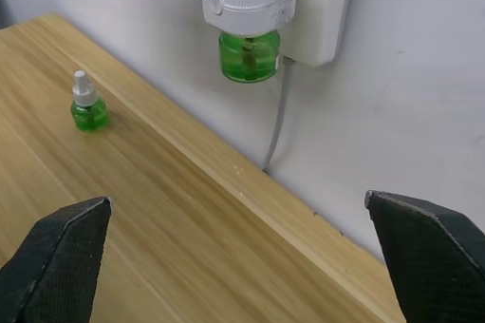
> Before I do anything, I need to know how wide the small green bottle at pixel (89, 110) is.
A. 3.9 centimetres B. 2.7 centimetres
A
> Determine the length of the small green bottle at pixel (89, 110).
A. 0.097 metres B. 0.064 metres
B
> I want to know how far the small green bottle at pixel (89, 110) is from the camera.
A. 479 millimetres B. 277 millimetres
A
